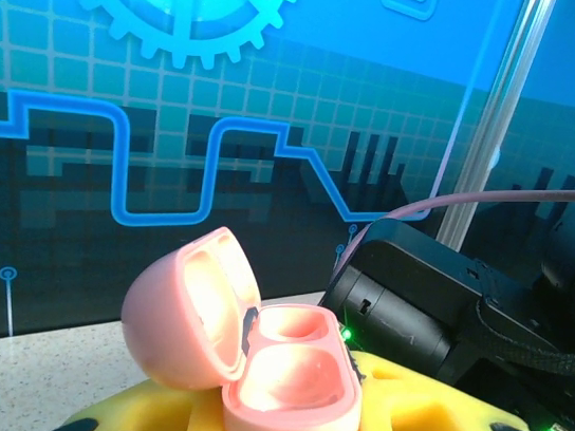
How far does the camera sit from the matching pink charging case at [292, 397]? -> ~0.07 metres
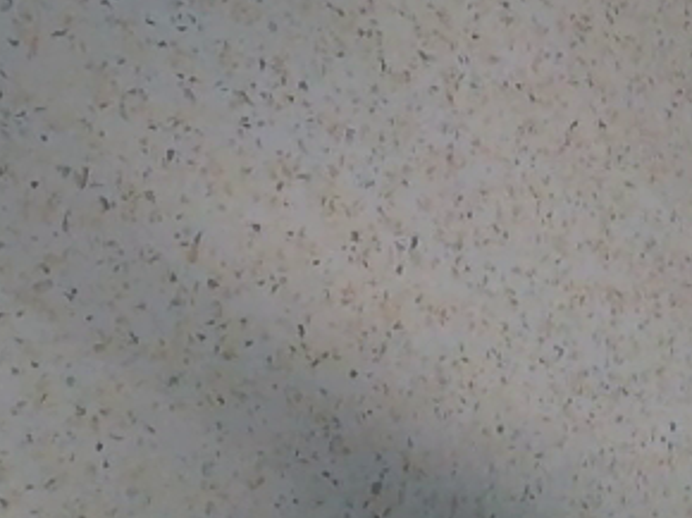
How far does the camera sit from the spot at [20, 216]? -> ~0.24 metres
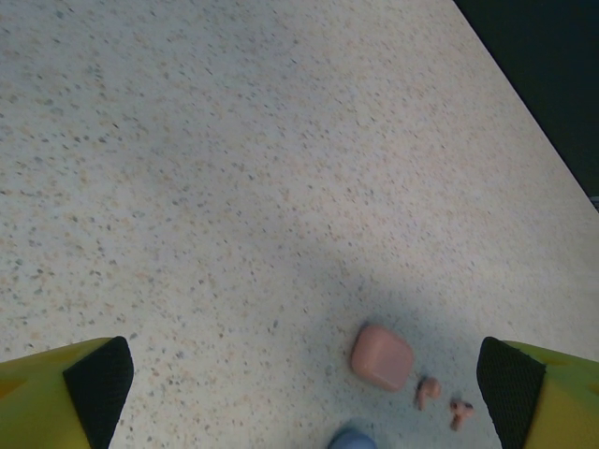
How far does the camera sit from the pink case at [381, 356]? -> ~0.29 metres
